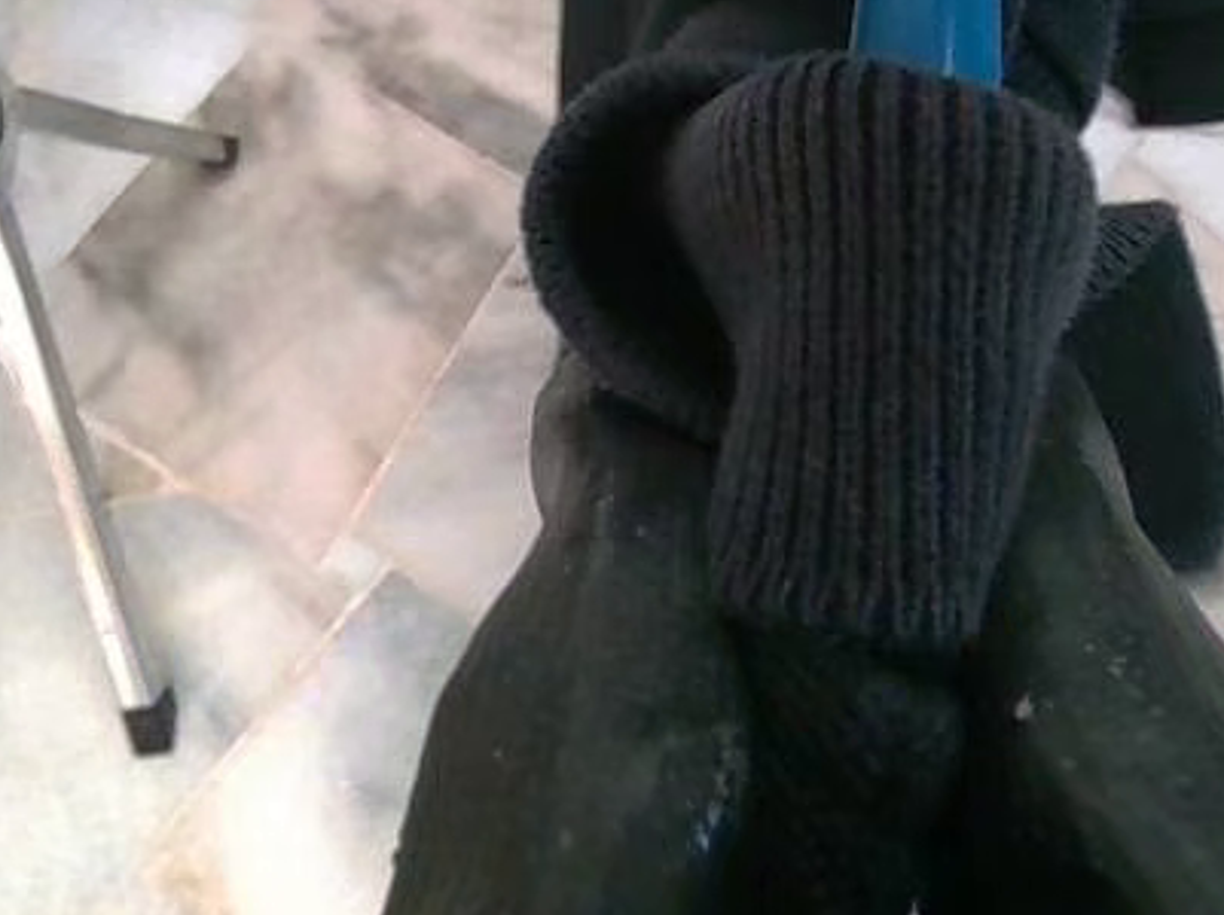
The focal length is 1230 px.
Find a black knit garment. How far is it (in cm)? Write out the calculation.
Location: (883, 221)
Edges: (797, 624), (906, 67)
Apparent size = sqrt((906 - 797)**2 + (624 - 67)**2) = 568 px
Real size ~ 2.7 cm
Distance from the camera = focal length * real size / apparent size = 1230 * 2.7 / 568 = 5.8 cm
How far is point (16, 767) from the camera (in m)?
0.690
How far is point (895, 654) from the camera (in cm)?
6.0
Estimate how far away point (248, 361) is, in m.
0.830
